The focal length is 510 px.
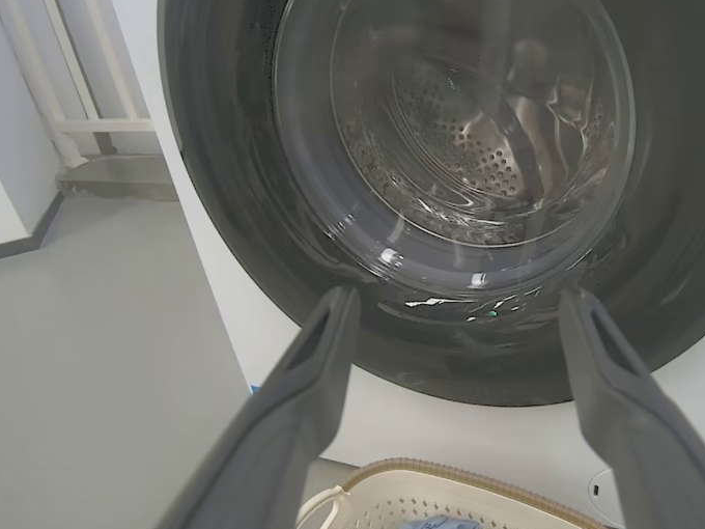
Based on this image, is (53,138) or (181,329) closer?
(181,329)

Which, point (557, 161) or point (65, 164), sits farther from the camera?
point (65, 164)

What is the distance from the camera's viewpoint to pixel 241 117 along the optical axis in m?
0.44

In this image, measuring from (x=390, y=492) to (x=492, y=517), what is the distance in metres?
0.10

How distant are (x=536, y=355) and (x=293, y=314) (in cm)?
22.4

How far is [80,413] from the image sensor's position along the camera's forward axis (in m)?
0.87

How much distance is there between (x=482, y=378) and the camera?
429mm

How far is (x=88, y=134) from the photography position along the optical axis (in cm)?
177.8

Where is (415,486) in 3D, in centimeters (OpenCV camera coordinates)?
(6.1, 21.2, 50.4)

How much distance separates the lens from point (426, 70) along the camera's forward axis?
1.271 feet

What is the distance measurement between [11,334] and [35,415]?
305 millimetres

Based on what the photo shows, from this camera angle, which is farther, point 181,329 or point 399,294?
point 181,329

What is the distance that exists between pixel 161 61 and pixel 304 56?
115mm

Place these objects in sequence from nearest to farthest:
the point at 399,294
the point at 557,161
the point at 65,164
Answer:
the point at 557,161 < the point at 399,294 < the point at 65,164

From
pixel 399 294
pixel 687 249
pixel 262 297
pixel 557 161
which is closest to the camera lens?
pixel 687 249

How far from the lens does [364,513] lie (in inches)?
20.00

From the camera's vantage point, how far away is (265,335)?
23.26 inches

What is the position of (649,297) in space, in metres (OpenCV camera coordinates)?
(0.200, 0.024, 0.323)

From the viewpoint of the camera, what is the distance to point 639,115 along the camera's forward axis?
0.948ft

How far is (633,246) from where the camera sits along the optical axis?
324mm

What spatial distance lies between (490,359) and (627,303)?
12.4cm

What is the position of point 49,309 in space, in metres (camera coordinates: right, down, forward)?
(-0.618, 0.090, 1.178)

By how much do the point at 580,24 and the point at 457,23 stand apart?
9.1cm
